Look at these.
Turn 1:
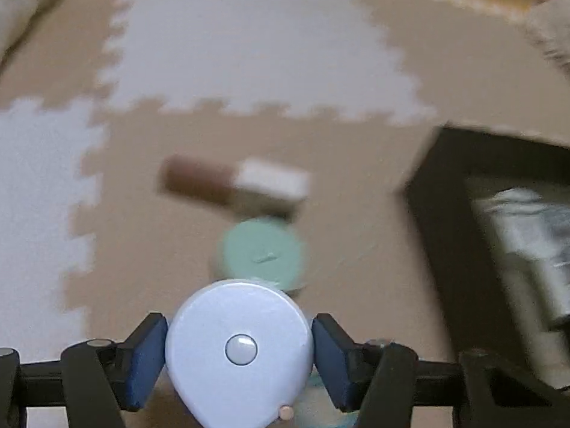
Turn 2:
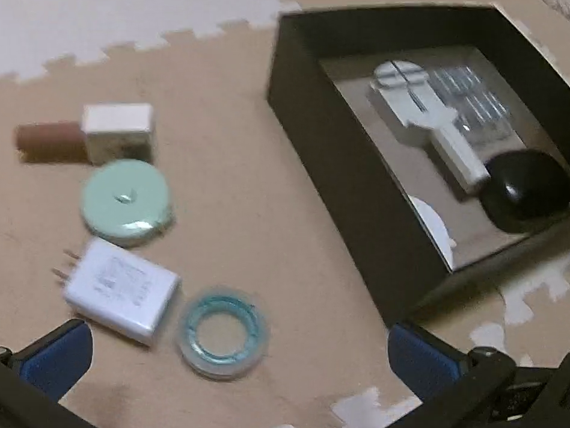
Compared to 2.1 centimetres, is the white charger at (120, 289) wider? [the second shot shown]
yes

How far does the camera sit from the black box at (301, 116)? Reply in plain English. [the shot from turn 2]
The depth at the black box at (301, 116) is 25.8 centimetres.

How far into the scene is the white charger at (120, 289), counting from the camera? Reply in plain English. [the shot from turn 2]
From where the picture was taken, the white charger at (120, 289) is about 20.2 centimetres away.

